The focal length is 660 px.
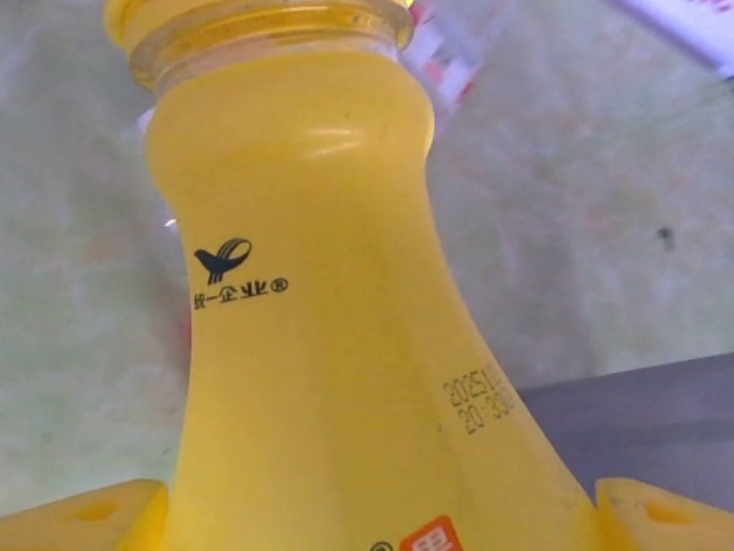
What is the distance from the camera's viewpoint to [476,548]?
0.067 meters

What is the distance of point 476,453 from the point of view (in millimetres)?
72

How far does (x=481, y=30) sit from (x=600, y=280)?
0.735 ft

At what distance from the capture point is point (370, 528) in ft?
0.221

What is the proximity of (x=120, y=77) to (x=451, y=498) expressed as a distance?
0.299m

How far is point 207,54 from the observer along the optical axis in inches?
3.10

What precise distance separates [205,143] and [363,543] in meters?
0.048

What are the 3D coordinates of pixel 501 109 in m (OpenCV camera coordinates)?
(0.099, -0.123, 0.480)

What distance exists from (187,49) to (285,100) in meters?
0.015

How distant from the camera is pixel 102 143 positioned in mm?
300

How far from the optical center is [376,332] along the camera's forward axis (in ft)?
0.248

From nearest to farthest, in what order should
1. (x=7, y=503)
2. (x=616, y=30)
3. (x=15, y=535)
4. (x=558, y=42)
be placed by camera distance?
1. (x=15, y=535)
2. (x=7, y=503)
3. (x=558, y=42)
4. (x=616, y=30)

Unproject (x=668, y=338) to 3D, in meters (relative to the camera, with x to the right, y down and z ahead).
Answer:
(0.255, 0.053, 0.551)

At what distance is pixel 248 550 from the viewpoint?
70 mm

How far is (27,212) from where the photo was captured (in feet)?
0.902

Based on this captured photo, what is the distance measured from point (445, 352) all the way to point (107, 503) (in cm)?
4.4

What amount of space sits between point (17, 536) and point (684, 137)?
2.290ft

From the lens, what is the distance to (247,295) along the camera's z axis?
7.7cm

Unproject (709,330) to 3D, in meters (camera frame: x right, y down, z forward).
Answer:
(0.314, 0.050, 0.595)

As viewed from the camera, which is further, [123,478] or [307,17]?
[123,478]

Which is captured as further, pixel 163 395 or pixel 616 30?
pixel 616 30

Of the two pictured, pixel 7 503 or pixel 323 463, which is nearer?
pixel 323 463

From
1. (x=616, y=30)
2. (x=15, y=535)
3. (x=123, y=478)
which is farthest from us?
(x=616, y=30)
